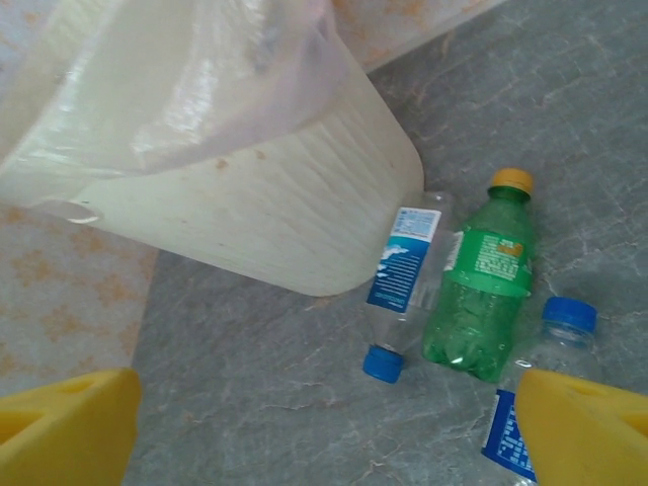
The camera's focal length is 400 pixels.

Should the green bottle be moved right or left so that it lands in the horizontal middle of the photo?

left

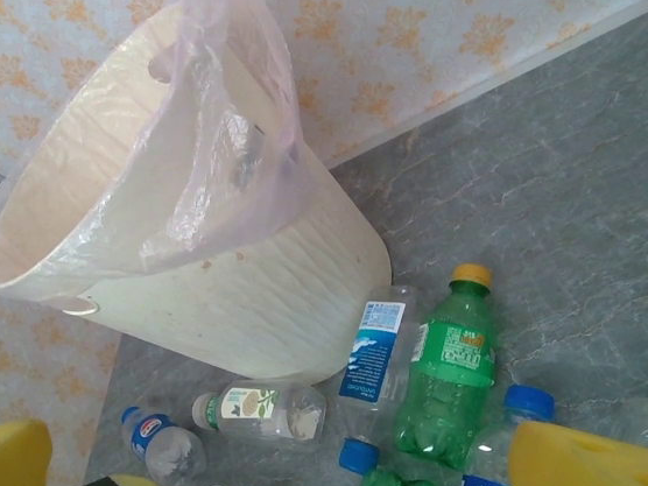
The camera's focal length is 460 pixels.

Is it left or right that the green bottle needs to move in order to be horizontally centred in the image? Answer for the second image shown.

left

